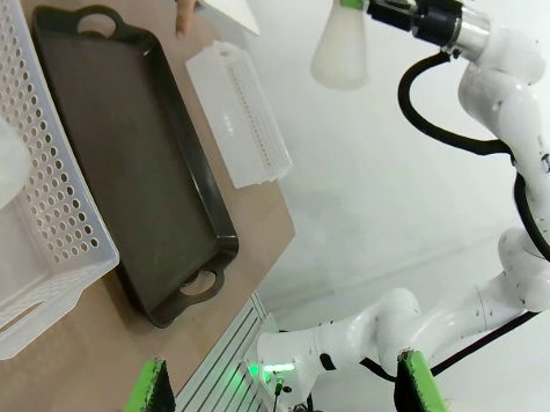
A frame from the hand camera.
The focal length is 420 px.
Operator: Determine whether the point at 291,341 or the point at 349,135 is closer to the camera.
Options: the point at 291,341 | the point at 349,135
Robot: the point at 291,341
Operator: Which one is deeper in the image, the point at 222,23 or the point at 360,113?
Options: the point at 360,113 | the point at 222,23
Robot: the point at 360,113
Operator: Distance of the point at 477,183 relative to the point at 222,23?
Options: 4.28 m | 8.15 m | 2.25 m | 1.18 m
Robot: 1.18 m
Operator: Estimate the true distance between the point at 360,113 and the point at 349,135.
Options: 0.10 m | 0.07 m
Robot: 0.10 m
Operator: Depth reading at the point at 477,183?
Options: 1.61 m | 1.04 m | 2.49 m | 3.85 m
Robot: 1.61 m
